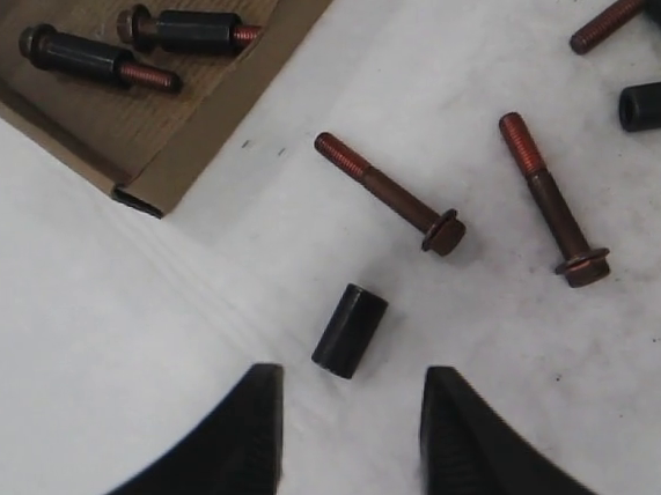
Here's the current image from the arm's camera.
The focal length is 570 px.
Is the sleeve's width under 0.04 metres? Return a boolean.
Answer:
True
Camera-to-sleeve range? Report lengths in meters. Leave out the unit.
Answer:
0.216
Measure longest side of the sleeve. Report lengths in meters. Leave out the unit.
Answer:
0.033
